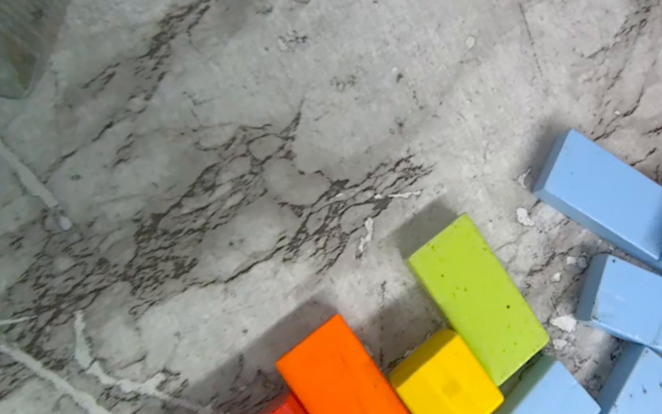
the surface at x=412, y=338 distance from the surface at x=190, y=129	113 mm.
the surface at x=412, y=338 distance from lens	216 mm.
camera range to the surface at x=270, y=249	218 mm.
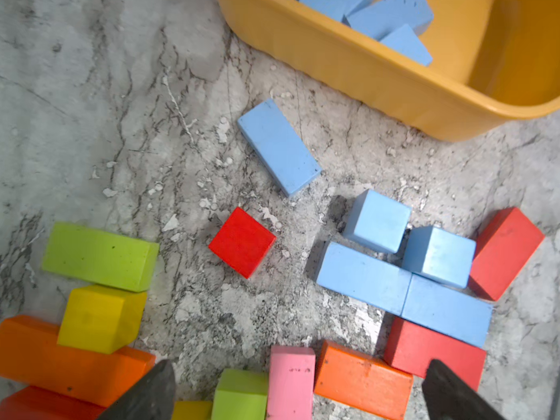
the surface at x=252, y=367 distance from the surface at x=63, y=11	259 mm.
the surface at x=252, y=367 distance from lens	172 mm.
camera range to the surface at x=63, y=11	197 mm.
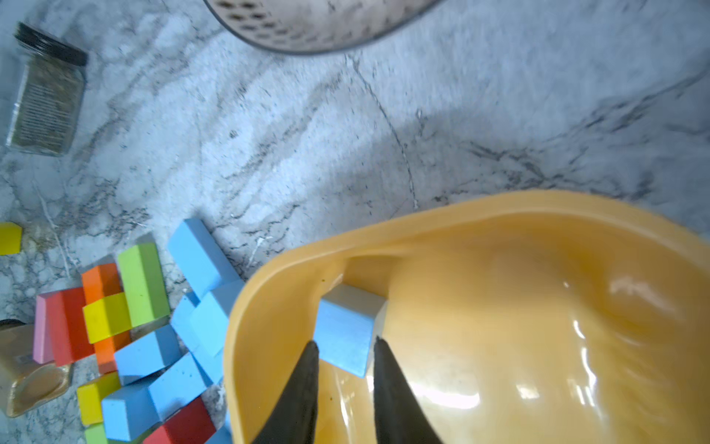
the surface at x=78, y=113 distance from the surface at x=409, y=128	348 mm.
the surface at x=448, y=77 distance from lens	135 mm.
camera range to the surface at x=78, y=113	263 mm.
